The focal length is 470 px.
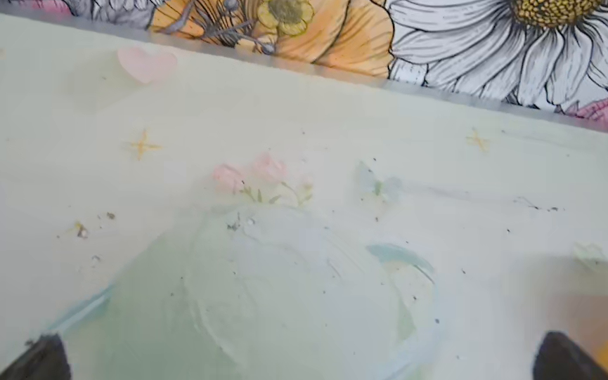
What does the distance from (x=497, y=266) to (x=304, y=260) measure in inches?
6.40

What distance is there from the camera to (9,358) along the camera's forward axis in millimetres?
265

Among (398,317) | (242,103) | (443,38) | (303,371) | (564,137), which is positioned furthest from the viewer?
(564,137)

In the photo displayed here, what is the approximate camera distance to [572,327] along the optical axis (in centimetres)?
37.7

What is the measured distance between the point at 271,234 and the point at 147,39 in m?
0.240

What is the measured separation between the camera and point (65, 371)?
0.334 feet

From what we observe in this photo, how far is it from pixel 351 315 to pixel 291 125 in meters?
0.169

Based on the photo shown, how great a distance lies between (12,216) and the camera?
30.9cm

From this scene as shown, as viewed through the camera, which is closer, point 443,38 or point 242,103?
point 242,103

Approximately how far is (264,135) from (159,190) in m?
0.104

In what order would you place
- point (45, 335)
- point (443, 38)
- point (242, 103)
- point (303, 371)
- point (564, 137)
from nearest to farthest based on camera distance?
point (45, 335), point (303, 371), point (242, 103), point (443, 38), point (564, 137)

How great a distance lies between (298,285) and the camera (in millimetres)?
336

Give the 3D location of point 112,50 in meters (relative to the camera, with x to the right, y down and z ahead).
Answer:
(-0.177, -0.122, 0.424)

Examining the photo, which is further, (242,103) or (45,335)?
(242,103)

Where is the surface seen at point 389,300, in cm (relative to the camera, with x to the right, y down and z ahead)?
(5.9, 6.9, 34.8)

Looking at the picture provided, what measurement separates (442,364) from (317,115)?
220mm

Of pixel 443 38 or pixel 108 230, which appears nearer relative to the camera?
pixel 108 230

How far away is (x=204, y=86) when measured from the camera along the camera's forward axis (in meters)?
0.430

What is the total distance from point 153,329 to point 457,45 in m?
0.399

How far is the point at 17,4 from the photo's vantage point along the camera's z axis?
44.5 cm

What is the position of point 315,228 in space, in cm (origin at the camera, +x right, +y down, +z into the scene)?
(0.8, 2.4, 36.9)

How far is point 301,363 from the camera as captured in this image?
30.6 cm

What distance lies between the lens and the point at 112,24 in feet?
1.508
